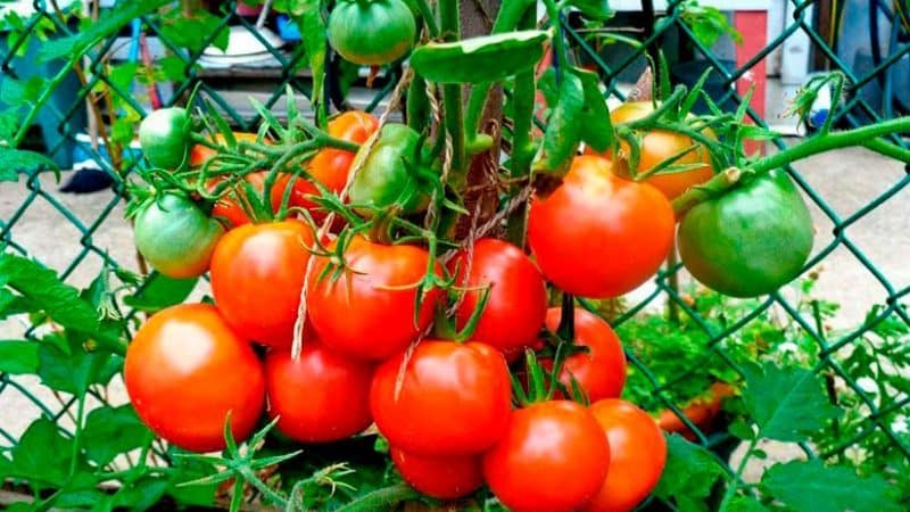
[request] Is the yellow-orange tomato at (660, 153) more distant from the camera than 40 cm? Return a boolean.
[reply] True
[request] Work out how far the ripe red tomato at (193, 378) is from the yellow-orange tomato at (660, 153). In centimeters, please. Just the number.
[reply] 26.7
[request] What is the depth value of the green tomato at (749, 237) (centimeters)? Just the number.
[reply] 80.6
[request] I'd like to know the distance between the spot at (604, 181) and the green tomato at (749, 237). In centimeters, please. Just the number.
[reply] 8.0
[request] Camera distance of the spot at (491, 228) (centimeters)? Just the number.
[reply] 86.5
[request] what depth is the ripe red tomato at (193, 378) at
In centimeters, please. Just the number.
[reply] 83.3
